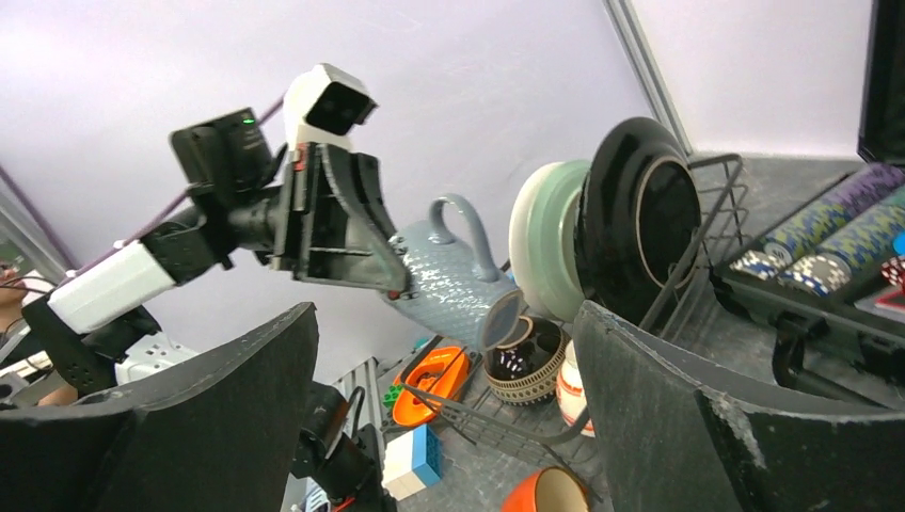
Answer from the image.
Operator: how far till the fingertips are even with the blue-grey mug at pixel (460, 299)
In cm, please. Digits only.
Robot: 7.8
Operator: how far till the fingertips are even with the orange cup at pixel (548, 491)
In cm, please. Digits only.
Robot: 0.5
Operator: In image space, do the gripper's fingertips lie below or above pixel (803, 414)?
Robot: above
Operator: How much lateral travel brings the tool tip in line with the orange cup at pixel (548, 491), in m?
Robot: 0.080 to the right
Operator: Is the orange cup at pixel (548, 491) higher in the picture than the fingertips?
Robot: no
